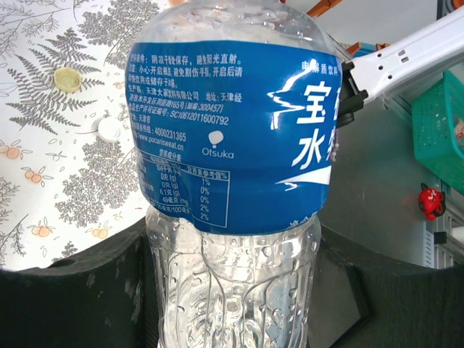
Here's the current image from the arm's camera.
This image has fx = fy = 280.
the white cap @ x=110, y=132 - width - 1 inch.
foreground pick, the yellowish cap @ x=68, y=80 vs the blue-labelled bottle @ x=234, y=80 - The blue-labelled bottle.
line length the blue-labelled bottle @ x=234, y=80 to the yellowish cap @ x=68, y=80 - 15 inches.
